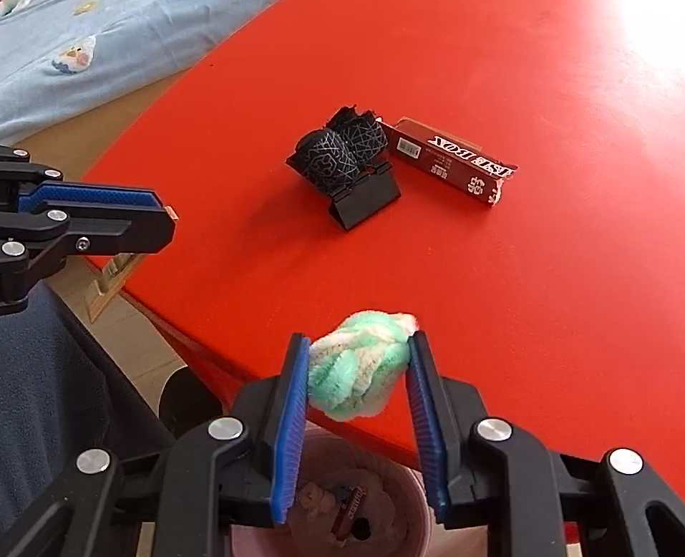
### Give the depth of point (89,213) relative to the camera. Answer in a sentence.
The depth at point (89,213) is 13.6 cm.

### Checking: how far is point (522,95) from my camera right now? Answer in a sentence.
In this image, the depth of point (522,95) is roughly 29.5 cm.

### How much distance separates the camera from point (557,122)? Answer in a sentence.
Along the camera's viewing axis, point (557,122) is 27.5 cm out.

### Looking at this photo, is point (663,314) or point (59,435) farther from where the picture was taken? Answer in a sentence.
Between point (663,314) and point (59,435), the one lying at greater depth is point (59,435).

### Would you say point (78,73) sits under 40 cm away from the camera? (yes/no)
no

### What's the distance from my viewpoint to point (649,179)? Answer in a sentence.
Point (649,179) appears at a camera distance of 23.9 cm.

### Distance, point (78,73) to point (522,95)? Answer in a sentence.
The actual distance between point (78,73) and point (522,95) is close to 64.8 cm.

